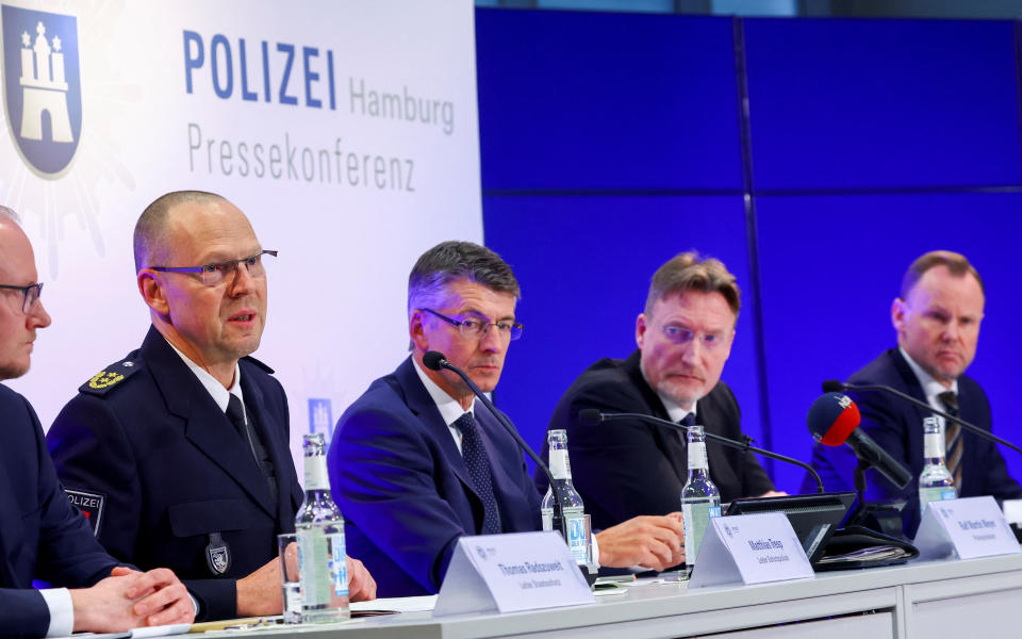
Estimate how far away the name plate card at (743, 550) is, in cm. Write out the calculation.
Edge pixels: (687, 584), (815, 575)
True span parallel to the image plane ≈ 18.7 cm
Apparent span = √((815 - 687)² + (584 - 575)²) = 128 px
Focal length ≈ 2610 px
Depth = focal length · true span / apparent span = 2610 · 18.7 / 128 = 381.3 cm
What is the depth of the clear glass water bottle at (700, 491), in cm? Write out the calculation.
Edge pixels: (688, 427), (698, 553)
True span parallel to the image plane ≈ 21.5 cm
Apparent span = √((698 - 688)² + (553 - 427)²) = 126 px
Depth = focal length · true span / apparent span = 2610 · 21.5 / 126 = 445.4 cm
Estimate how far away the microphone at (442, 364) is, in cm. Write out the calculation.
Edge pixels: (426, 351), (566, 526)
True span parallel to the image plane ≈ 40.2 cm
Apparent span = √((566 - 426)² + (526 - 351)²) = 224 px
Depth = focal length · true span / apparent span = 2610 · 40.2 / 224 = 468.4 cm
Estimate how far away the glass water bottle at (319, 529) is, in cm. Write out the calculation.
Edge pixels: (314, 434), (328, 622)
True span parallel to the image plane ≈ 24.1 cm
Apparent span = √((328 - 314)² + (622 - 434)²) = 189 px
Depth = focal length · true span / apparent span = 2610 · 24.1 / 189 = 332.8 cm
